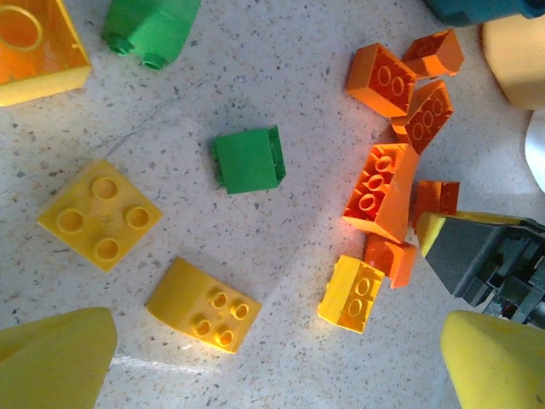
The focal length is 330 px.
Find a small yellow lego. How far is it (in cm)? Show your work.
Pixel: (355, 292)
Edge pixels: (338, 325), (362, 262)
Size in pixels = sqrt((362 - 338)**2 + (325 - 262)**2) = 67 px
Real size ~ 4.7 cm
Depth = focal length * real size / size in pixels = 330 * 4.7 / 67 = 23.1 cm
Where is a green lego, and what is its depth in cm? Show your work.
Pixel: (249, 159)
Edge pixels: (242, 131), (254, 190)
Size in pixels = sqrt((254 - 242)**2 + (190 - 131)**2) = 60 px
Real size ~ 3.1 cm
Depth = focal length * real size / size in pixels = 330 * 3.1 / 60 = 17.1 cm
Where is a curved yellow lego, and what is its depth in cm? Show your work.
Pixel: (202, 304)
Edge pixels: (158, 282), (246, 333)
Size in pixels = sqrt((246 - 158)**2 + (333 - 282)**2) = 102 px
Real size ~ 5.8 cm
Depth = focal length * real size / size in pixels = 330 * 5.8 / 102 = 18.8 cm
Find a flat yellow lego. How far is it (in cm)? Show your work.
Pixel: (98, 214)
Edge pixels: (70, 247), (131, 183)
Size in pixels = sqrt((131 - 70)**2 + (247 - 183)**2) = 88 px
Real size ~ 3.1 cm
Depth = focal length * real size / size in pixels = 330 * 3.1 / 88 = 11.6 cm
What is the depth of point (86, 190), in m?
0.12
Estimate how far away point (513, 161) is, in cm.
40.5
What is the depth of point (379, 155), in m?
0.25
